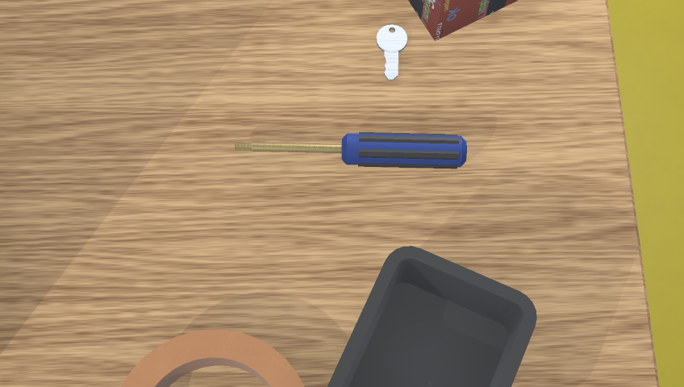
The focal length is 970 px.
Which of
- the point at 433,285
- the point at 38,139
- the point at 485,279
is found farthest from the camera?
the point at 38,139

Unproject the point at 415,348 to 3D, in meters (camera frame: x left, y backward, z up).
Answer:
(-0.041, -0.539, -0.086)

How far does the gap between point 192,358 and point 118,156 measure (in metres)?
0.14

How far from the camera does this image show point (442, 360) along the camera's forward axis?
1.761ft

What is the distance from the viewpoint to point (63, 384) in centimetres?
53.6

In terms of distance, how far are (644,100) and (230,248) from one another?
98.5 cm

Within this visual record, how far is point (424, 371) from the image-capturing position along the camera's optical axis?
0.54 metres

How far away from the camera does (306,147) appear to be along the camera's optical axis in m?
0.57

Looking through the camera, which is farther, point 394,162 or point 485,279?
point 394,162

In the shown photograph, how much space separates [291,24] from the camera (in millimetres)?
613

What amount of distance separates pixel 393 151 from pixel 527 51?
0.12 meters

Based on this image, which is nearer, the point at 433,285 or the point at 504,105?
the point at 433,285

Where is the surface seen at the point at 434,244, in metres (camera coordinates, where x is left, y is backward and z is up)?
(-0.053, -0.563, -0.030)

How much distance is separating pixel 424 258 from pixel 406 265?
0.63 inches

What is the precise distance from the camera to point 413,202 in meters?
0.57

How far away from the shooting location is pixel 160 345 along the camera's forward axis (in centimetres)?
51.9

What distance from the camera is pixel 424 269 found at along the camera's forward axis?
1.691ft
